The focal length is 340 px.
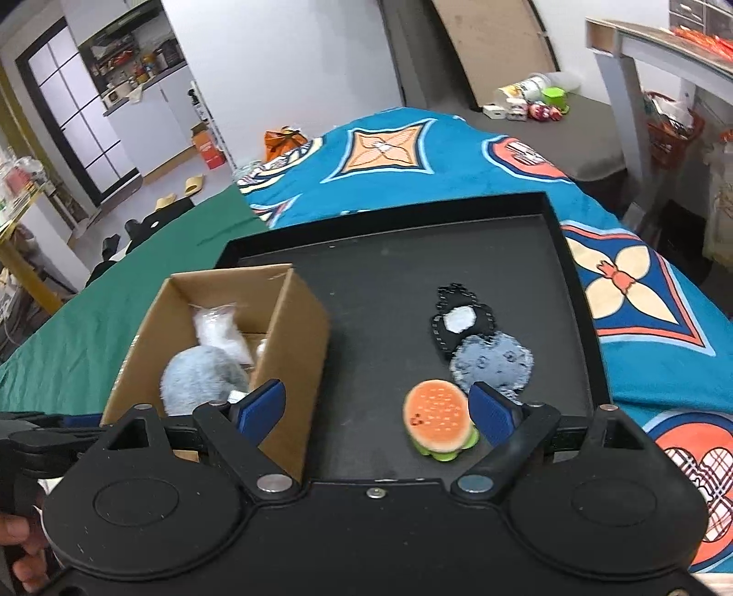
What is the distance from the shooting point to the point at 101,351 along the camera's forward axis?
0.427 metres

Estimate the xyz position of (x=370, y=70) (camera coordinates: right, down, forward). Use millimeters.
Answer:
(-26, -1115, 1374)

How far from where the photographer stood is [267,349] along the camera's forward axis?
21.2cm

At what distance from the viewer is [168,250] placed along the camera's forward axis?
54.1 centimetres

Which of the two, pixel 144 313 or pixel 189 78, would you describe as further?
pixel 189 78

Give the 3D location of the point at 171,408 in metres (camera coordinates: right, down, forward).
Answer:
(-0.166, 0.086, 0.233)

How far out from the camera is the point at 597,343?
222mm

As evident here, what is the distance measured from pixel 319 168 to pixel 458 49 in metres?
0.423

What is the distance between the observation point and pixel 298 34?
1.125 metres

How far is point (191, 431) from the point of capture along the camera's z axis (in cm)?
7.9

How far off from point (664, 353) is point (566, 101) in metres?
0.627

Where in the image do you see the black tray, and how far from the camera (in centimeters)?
[540,216], 34.2 centimeters

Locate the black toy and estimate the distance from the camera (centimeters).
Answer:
[460,318], 27.9 centimeters

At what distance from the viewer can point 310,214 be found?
1.563 ft

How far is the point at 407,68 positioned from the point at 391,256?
1.446 m

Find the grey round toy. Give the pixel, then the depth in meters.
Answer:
(492, 365), 0.248 meters

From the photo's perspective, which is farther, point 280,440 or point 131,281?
point 131,281

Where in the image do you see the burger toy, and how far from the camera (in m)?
(437, 419), 0.225 m

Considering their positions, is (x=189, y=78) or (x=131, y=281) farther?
(x=189, y=78)

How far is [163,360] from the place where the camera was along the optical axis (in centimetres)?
27.7

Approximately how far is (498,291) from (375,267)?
0.130 meters
